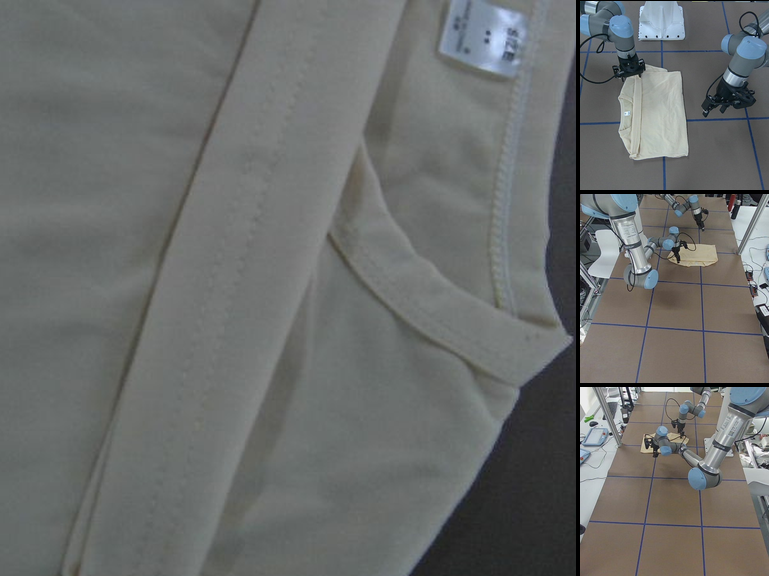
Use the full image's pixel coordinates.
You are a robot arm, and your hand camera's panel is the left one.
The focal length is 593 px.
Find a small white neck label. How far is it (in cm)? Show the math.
Pixel: (487, 37)
Endpoints: (444, 23), (523, 47)
Span in pixels = √((523 - 444)² + (47 - 23)²) = 83 px
True span ≈ 2.5 cm
Distance from the camera = focal length · true span / span in pixels = 593 · 2.5 / 83 = 17.9 cm
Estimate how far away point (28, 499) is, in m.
0.15
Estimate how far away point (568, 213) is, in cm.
17.3
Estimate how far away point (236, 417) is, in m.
0.15
